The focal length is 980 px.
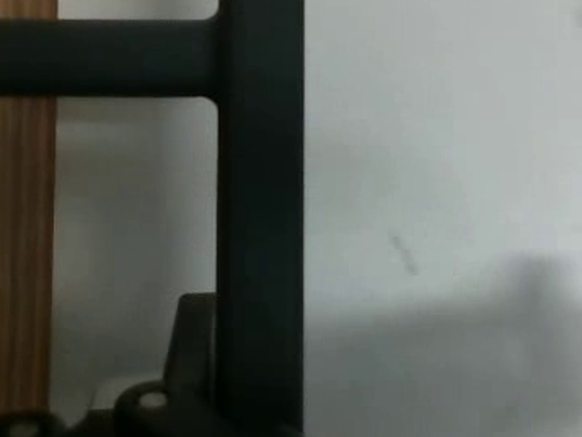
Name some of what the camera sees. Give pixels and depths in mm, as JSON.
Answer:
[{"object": "black bar handle", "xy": [263, 155], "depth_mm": 138}]

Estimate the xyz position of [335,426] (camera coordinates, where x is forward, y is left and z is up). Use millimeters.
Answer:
(214, -9, -45)

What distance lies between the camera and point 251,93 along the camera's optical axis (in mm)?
139

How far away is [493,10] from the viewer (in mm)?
220

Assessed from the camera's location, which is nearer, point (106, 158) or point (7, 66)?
point (7, 66)

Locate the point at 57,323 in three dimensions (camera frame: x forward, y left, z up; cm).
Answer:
(21.8, 5.2, -2.3)

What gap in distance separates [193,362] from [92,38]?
0.052 metres

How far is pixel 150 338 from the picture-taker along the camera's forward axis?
0.217 metres

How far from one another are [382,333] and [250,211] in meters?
0.087

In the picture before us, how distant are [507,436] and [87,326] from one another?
94 millimetres

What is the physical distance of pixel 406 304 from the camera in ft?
0.710

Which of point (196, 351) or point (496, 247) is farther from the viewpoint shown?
point (496, 247)

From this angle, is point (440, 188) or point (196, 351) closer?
point (196, 351)

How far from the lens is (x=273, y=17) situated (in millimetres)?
140

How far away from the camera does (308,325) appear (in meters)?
0.217

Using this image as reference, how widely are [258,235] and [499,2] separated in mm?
109

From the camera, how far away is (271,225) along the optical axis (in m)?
0.138

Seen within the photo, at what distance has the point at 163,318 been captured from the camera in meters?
0.217
